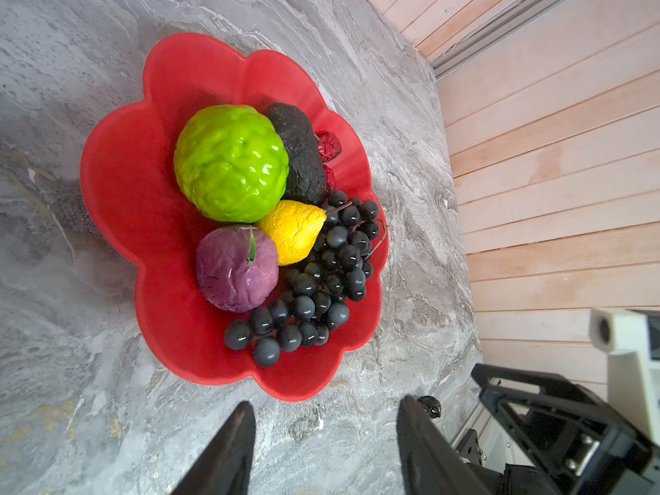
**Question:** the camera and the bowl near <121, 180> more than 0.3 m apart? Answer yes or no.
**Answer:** No.

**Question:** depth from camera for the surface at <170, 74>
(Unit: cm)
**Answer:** Around 17.2 cm.

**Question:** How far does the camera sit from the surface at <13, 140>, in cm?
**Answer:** About 15.0 cm from the camera.

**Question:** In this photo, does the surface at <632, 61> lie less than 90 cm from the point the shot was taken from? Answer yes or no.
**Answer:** Yes.

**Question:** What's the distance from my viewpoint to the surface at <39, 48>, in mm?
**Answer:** About 164 mm from the camera.

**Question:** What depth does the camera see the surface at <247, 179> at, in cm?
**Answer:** Maybe 17.1 cm.

